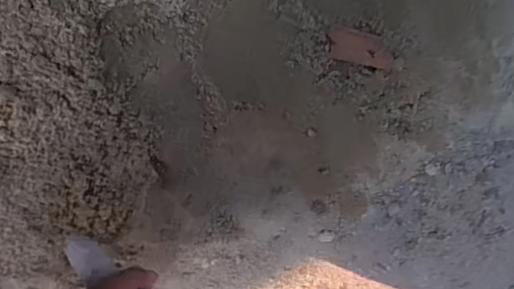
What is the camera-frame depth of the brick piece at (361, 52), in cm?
60.0
